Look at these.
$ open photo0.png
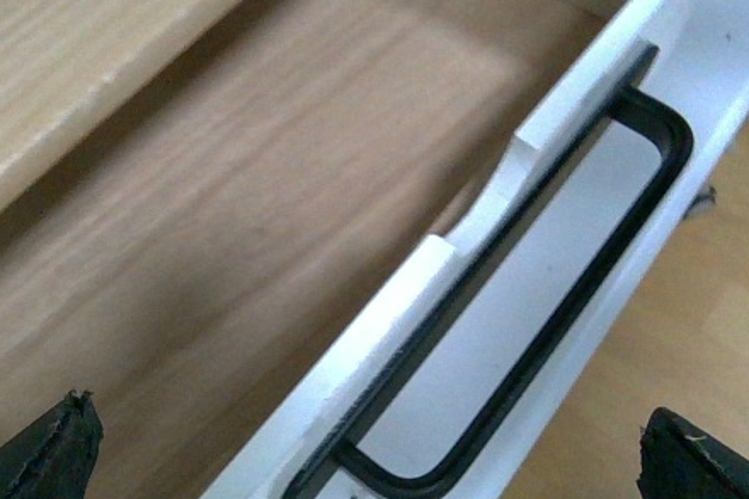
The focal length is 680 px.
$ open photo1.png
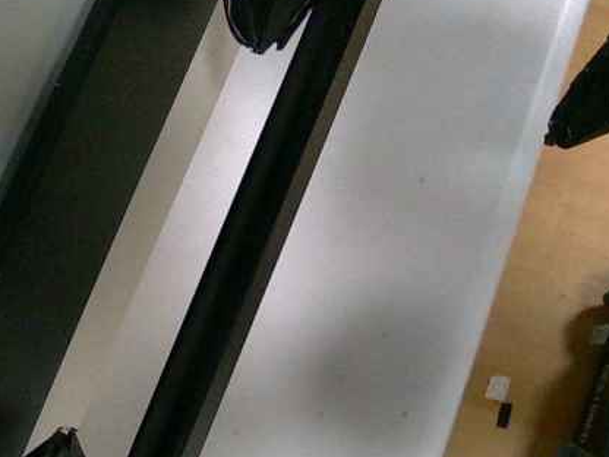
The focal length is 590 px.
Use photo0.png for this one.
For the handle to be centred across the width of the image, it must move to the left.
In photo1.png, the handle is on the left.
